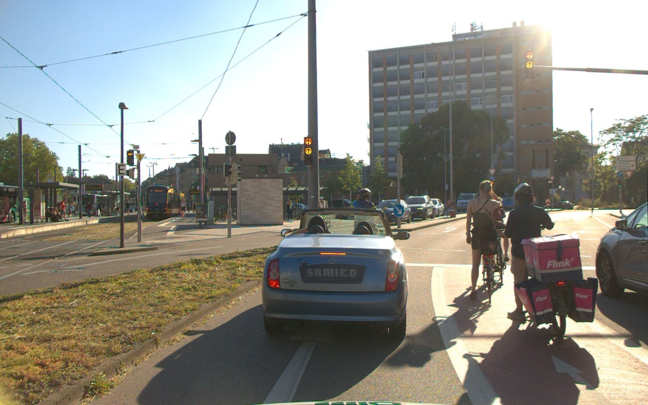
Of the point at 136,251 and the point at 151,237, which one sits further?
the point at 151,237

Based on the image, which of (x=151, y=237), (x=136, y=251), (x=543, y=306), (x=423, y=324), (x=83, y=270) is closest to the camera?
(x=543, y=306)

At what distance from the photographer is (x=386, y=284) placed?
5.78 metres

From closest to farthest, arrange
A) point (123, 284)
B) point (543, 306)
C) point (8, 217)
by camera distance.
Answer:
point (543, 306) < point (123, 284) < point (8, 217)

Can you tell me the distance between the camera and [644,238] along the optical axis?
7.89m

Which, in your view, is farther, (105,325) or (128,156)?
(128,156)

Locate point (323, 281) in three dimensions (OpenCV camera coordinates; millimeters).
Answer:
(-66, 849, 5895)

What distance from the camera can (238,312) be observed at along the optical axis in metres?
7.45

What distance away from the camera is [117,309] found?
7.00 metres

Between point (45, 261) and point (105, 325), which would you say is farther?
point (45, 261)

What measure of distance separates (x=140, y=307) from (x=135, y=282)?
1.93 metres

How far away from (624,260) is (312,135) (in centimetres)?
971

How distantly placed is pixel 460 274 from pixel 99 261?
31.8 feet

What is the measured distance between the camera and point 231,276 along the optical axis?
32.9ft

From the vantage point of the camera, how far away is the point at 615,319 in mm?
7239

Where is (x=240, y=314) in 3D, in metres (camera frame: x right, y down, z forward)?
(-1.20, 1.49, 7.38)

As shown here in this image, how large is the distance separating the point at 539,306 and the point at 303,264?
2.68 metres

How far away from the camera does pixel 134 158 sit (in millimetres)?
21574

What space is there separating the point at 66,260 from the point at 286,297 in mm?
12142

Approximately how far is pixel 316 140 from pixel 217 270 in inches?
269

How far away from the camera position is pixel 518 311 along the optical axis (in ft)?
23.9

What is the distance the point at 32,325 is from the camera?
622 centimetres

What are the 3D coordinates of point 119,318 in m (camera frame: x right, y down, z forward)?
(-2.52, 1.36, 6.55)
